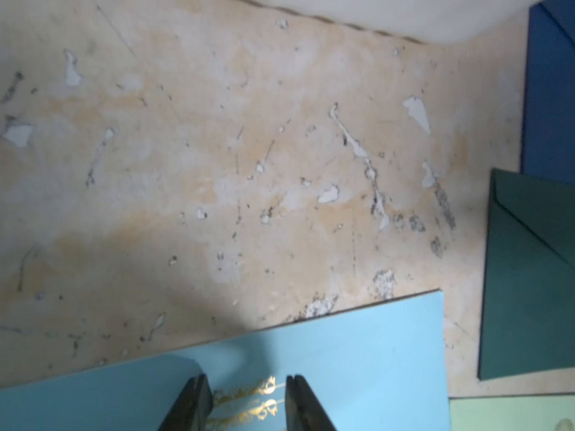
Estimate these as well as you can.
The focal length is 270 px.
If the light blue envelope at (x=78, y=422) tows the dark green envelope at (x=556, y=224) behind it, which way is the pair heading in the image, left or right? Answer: left
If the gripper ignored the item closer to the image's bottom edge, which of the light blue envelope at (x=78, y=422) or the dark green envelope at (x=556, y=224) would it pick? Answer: the dark green envelope
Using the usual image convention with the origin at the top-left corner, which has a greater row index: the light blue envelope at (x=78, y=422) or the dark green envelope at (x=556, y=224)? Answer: the light blue envelope
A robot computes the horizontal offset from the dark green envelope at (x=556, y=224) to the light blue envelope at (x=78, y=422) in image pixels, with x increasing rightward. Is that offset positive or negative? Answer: negative
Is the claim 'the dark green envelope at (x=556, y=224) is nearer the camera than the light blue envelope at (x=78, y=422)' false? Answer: yes
